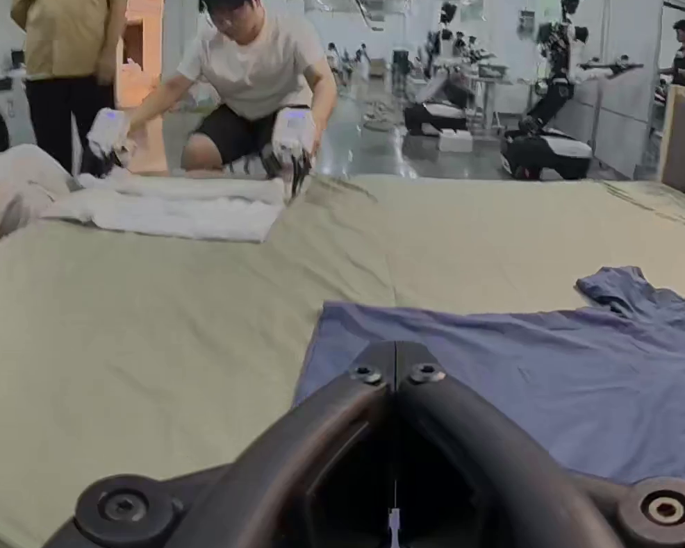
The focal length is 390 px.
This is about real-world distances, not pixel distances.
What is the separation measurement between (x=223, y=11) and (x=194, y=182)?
0.555 meters

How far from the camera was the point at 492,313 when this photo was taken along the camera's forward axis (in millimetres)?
575

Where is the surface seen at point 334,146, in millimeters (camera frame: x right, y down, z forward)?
(-93, -1255, 3754)

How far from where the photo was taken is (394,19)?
597.5 centimetres

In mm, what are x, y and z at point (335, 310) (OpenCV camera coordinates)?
(-11, 54, 590)

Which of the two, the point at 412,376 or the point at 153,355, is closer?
the point at 412,376

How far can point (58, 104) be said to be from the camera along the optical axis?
1.364 m

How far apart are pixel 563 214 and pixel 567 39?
2.122 m

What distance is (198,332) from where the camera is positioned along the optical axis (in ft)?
1.786

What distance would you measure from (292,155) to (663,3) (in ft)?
9.679

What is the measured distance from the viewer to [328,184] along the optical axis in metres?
1.117

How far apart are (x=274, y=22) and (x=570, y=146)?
2327 millimetres

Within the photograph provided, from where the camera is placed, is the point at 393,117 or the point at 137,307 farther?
the point at 393,117

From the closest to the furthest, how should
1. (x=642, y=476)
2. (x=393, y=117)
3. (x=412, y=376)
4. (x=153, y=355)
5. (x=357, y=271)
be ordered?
(x=412, y=376) → (x=642, y=476) → (x=153, y=355) → (x=357, y=271) → (x=393, y=117)

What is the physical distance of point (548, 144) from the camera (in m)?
2.464

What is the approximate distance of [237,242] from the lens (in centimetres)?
79.2

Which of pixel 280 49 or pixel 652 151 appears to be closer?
pixel 280 49

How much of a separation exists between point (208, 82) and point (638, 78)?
3.066 meters

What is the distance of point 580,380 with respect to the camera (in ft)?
1.443

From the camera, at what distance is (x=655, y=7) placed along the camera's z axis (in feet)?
5.724

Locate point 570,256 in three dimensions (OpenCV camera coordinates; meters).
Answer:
(0.465, -0.016, 0.722)

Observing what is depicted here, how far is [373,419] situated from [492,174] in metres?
3.124

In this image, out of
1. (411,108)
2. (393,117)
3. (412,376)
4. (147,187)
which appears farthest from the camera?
(393,117)
